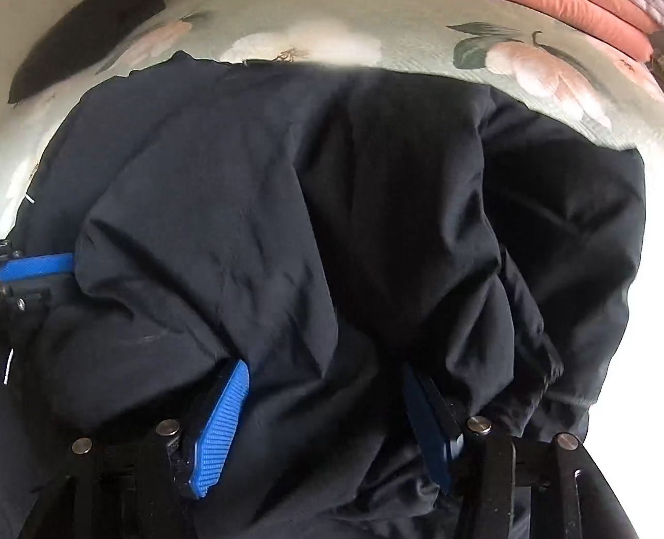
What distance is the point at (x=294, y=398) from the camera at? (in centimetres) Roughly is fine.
The camera is 11 cm from the point at (x=294, y=398).
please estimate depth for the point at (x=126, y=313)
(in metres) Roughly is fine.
About 0.10 m.
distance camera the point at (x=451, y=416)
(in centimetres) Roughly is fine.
Its depth is about 8 cm.
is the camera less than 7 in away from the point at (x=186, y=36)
Nope.
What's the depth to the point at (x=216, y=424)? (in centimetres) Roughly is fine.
I'd estimate 8 cm.
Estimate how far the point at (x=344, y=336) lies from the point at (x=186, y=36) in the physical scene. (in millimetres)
Estimated: 566 mm.
